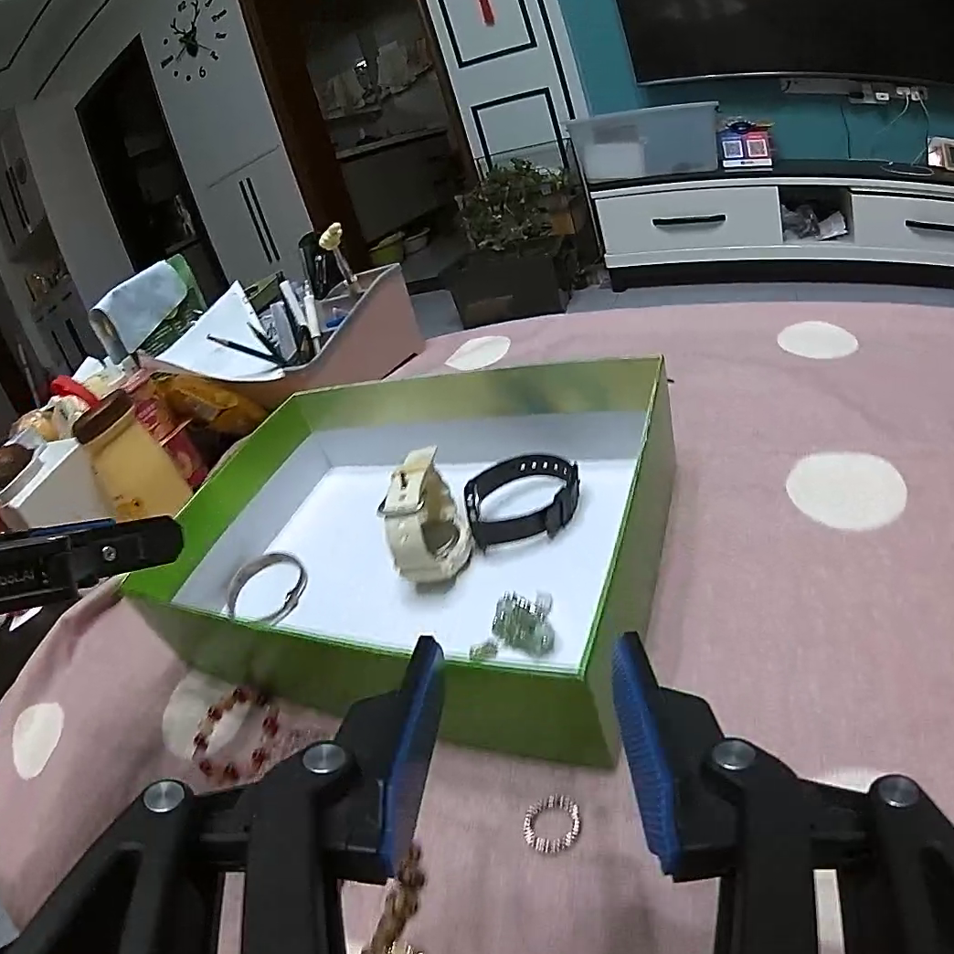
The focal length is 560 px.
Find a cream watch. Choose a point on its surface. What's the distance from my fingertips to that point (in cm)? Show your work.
Where the fingertips would meet: pixel (536, 663), depth ≈ 12.9 cm
Cream watch: pixel (440, 555), depth ≈ 30.4 cm
Ahead = object depth − fingertip depth = 30.4 − 12.9 = 17.5 cm
Right of the fingertips ≈ -5.1 cm
Down from the fingertips ≈ -1.1 cm
Straight-line distance = √(ahead² + right² + down²) = √(17.5² + (-5.1)² + (-1.1)²) = 18.3 cm
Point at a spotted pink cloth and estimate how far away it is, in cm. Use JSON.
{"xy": [923, 646], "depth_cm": 20.2}
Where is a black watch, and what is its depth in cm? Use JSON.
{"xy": [552, 518], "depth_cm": 31.2}
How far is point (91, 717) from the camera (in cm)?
28.5
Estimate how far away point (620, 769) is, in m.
0.206
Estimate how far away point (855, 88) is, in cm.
128.2
